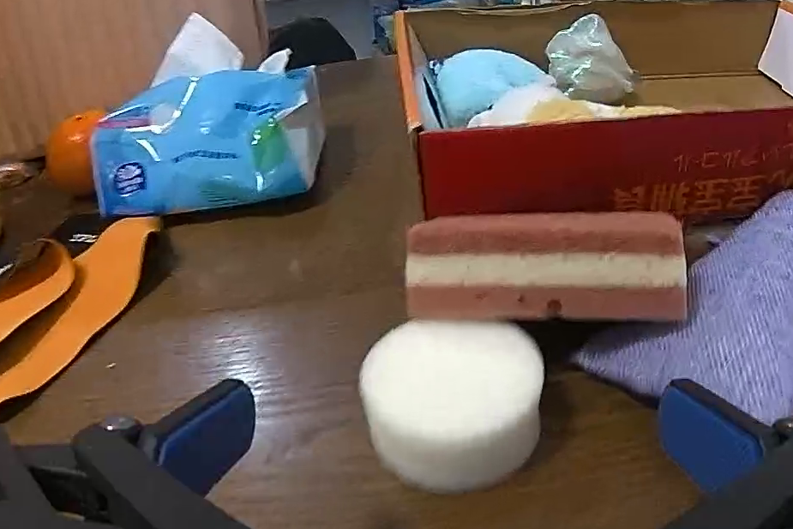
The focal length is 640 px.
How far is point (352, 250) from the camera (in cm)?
32.3
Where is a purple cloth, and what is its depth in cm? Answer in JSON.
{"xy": [746, 316], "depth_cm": 20.7}
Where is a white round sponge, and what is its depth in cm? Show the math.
Location: (454, 406)
Edges: (363, 405), (538, 409)
Apparent size = sqrt((538 - 363)^2 + (409 - 405)^2) = 175 px
Physical size: about 5.6 cm
Depth = focal length * physical size / apparent size = 640 * 5.6 / 175 = 20.5 cm
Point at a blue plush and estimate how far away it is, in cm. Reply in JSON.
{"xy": [489, 76], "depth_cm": 42.1}
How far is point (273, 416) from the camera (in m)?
0.23
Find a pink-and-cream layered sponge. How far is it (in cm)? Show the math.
Location: (544, 269)
Edges: (405, 265), (687, 267)
Apparent size = sqrt((687 - 405)^2 + (267 - 265)^2) = 282 px
Physical size: about 9.9 cm
Depth = focal length * physical size / apparent size = 640 * 9.9 / 282 = 22.5 cm
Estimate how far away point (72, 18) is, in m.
0.39
